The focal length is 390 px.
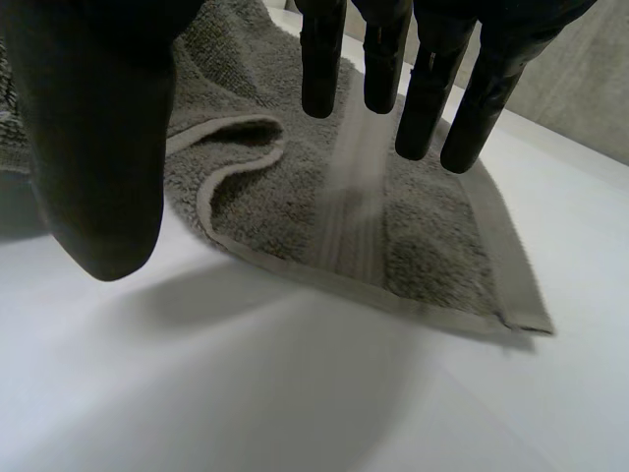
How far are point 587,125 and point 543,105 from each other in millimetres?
64

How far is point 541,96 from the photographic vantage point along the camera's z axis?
21.91 inches

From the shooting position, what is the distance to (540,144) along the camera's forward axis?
48.5cm

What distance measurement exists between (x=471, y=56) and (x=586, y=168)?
10.48 inches

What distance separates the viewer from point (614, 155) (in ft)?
1.69

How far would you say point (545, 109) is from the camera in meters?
0.56

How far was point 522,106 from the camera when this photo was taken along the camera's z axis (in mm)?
576

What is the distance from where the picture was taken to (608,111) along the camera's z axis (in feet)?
1.67

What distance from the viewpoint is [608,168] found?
475 millimetres

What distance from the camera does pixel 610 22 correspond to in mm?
484

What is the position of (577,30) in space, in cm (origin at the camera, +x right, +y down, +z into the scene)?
(35.4, -26.8, 50.9)

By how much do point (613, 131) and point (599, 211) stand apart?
24.4cm

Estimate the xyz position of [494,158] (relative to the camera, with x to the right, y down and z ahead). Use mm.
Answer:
(186, -75, 390)
